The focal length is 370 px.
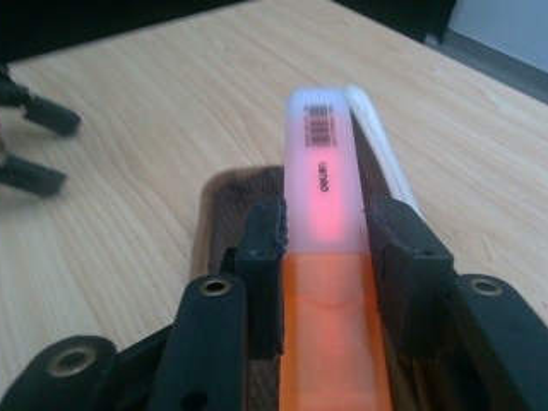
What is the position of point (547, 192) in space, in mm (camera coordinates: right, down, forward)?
(220, -10, 285)

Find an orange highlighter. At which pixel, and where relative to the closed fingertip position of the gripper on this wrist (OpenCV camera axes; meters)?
(324,206), offset (-0.001, -0.006, -0.007)

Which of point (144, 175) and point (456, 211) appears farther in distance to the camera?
point (144, 175)

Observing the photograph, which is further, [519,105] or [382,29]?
[382,29]

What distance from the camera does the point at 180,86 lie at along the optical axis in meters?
0.40

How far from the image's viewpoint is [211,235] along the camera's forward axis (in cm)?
21.6

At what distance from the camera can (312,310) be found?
85mm

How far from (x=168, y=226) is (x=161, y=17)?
413 mm

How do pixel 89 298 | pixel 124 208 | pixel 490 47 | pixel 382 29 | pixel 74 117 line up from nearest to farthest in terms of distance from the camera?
pixel 89 298 → pixel 124 208 → pixel 74 117 → pixel 382 29 → pixel 490 47

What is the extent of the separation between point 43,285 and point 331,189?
219 mm

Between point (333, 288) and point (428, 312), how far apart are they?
0.073 feet

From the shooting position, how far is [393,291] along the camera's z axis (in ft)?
0.26

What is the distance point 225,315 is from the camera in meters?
0.06

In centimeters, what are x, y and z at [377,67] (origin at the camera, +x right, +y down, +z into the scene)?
(12.0, -15.9, 42.1)

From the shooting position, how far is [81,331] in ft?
0.73

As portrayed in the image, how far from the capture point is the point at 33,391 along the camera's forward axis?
0.05 meters

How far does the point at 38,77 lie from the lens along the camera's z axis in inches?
16.60

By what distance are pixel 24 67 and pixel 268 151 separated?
31.9cm
